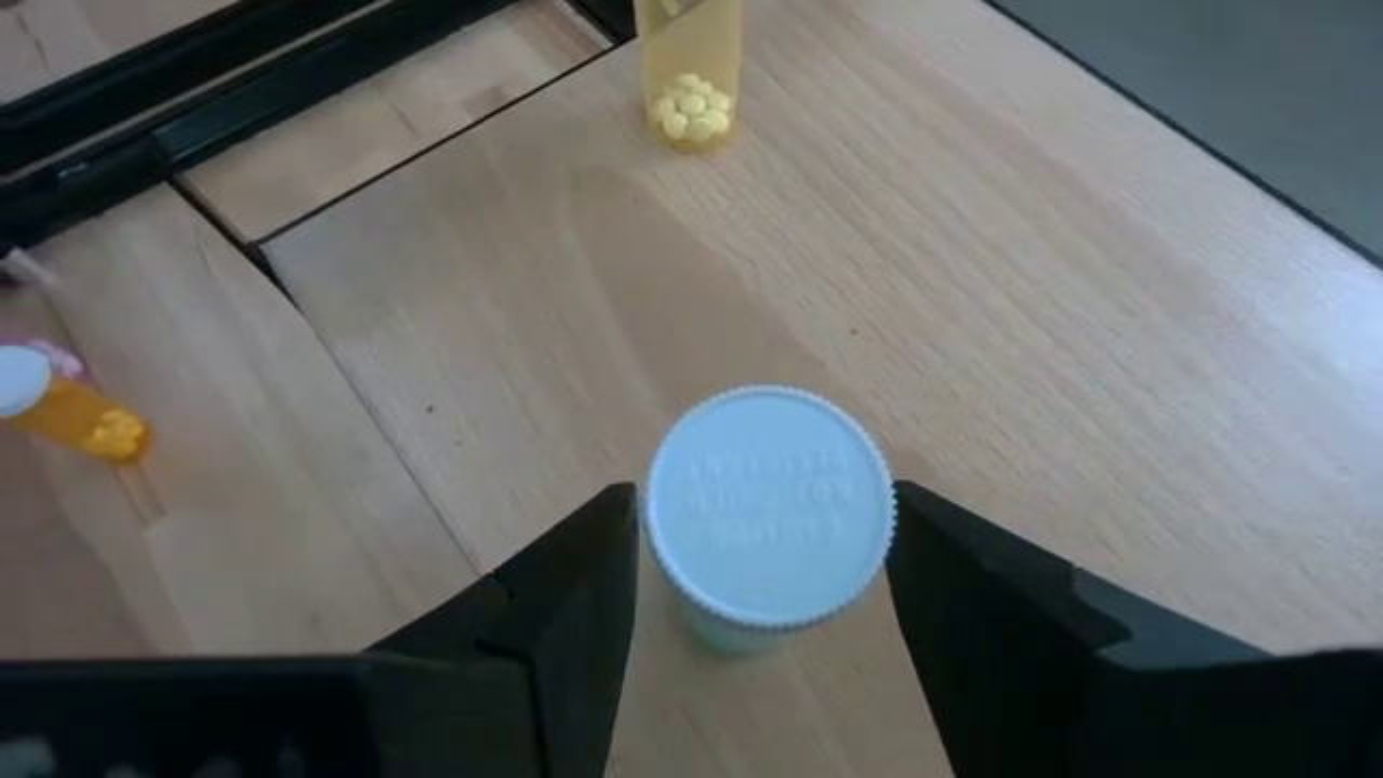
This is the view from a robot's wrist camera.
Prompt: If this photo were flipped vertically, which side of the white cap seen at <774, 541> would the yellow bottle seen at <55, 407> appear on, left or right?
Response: Left.

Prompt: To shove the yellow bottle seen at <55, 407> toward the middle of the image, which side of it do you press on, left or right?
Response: Left.

